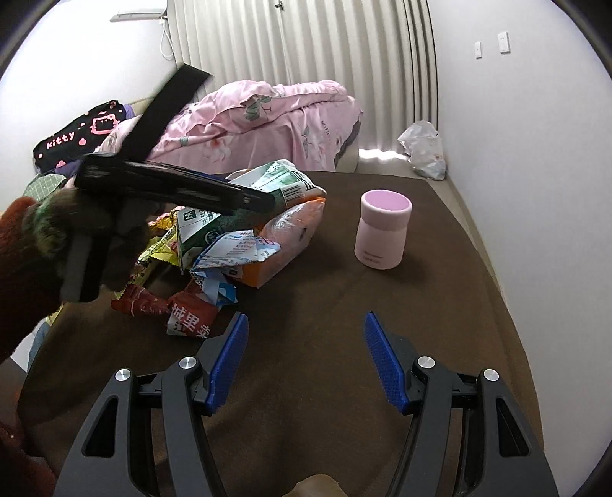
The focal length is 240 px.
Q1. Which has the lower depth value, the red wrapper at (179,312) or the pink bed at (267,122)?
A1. The red wrapper is closer.

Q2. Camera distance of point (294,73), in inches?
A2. 68.7 in from the camera.

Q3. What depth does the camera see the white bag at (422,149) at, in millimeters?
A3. Somewhere near 1433 mm.

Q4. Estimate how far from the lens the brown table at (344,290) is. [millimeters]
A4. About 210 mm.

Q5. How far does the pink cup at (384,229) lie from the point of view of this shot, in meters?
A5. Depth: 0.205 m.

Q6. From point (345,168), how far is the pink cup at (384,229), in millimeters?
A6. Best guess: 1180 mm.

